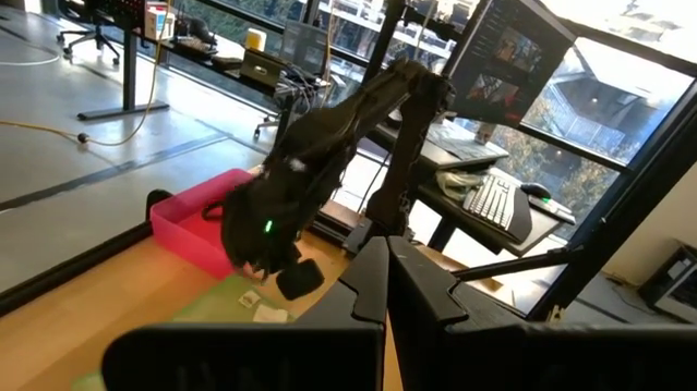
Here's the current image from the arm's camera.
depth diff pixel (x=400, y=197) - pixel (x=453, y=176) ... -0.45 meters
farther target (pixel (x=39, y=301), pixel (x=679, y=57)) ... pixel (x=679, y=57)
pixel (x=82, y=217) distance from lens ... 1.79 meters
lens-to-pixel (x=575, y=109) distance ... 3.01 meters
